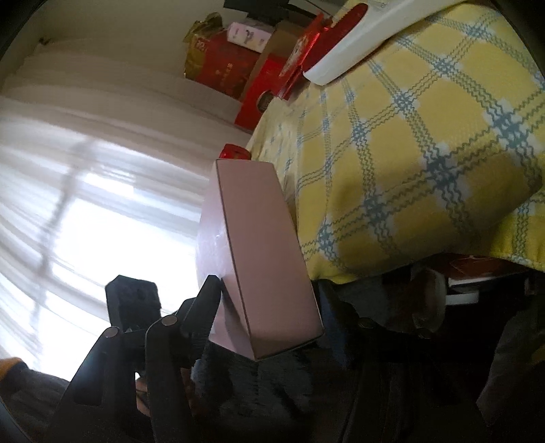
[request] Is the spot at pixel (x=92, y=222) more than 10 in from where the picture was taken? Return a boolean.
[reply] True
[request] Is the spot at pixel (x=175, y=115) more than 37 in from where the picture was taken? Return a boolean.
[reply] False
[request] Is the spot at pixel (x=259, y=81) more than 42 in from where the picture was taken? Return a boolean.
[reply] False
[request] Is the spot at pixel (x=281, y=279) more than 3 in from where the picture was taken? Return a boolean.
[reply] True
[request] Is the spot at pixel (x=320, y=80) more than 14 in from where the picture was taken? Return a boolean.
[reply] False
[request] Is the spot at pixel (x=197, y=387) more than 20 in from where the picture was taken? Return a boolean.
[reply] False
